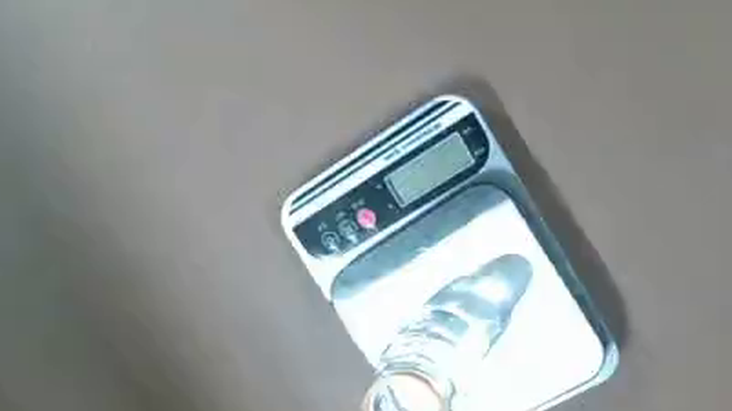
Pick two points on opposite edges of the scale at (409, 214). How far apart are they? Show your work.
True size ≈ 14.0 cm
Edge pixels: (353, 337), (545, 224)
Apparent size = √((545 - 353)² + (337 - 224)²) = 223 px
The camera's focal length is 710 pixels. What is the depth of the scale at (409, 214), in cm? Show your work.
Distance from the camera = focal length × true size / apparent size = 710 × 14.0 / 223 = 44.6 cm
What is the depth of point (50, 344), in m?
0.54
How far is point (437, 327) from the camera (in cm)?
43.9
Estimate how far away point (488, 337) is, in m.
0.44
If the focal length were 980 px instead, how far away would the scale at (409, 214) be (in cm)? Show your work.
Distance from the camera = focal length × true size / apparent size = 980 × 14.0 / 223 = 61.5 cm
